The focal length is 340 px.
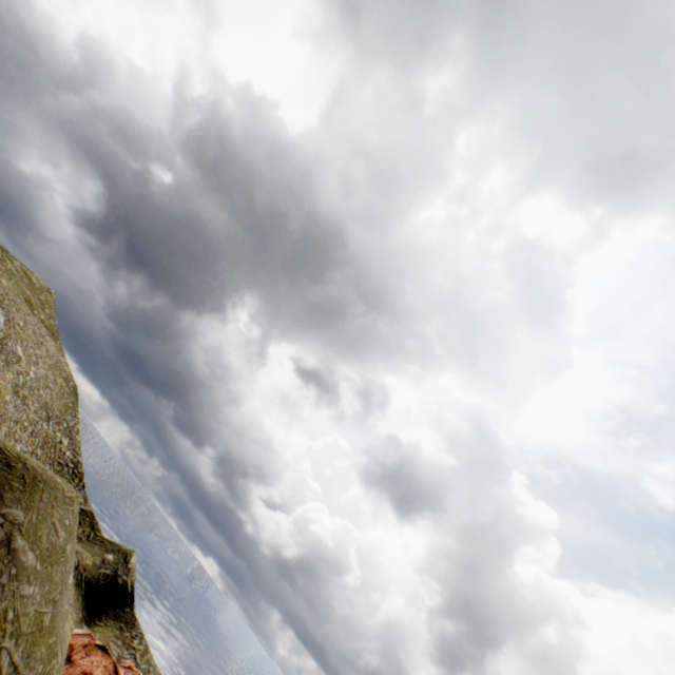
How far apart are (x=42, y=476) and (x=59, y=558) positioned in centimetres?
493

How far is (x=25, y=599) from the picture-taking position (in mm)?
16812

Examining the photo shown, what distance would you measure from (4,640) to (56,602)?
12.1 ft

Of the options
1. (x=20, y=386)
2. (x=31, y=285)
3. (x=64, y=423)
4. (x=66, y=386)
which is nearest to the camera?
(x=20, y=386)

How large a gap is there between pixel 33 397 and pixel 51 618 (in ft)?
106

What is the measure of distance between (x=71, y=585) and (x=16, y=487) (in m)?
8.23

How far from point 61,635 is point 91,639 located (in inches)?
169

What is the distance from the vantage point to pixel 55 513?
2041 cm

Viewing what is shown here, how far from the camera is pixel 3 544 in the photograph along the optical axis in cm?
1645

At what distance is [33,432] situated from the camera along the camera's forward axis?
39.2 meters

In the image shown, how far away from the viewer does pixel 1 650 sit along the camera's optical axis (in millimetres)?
15164

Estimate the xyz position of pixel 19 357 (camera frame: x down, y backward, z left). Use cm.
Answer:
(231, -4000, 3769)

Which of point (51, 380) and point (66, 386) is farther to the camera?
point (66, 386)

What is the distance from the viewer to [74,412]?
49.8 metres

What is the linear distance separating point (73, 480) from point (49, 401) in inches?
424

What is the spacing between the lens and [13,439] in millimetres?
35781

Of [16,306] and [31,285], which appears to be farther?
[31,285]

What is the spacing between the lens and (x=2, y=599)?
15570 mm

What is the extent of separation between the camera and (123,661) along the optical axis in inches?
953

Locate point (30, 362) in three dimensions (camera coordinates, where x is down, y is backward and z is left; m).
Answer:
(3.13, -42.59, 38.80)

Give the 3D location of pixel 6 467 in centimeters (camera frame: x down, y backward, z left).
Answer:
(736, -1908, 1869)

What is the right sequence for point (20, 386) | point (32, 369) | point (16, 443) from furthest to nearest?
1. point (32, 369)
2. point (20, 386)
3. point (16, 443)
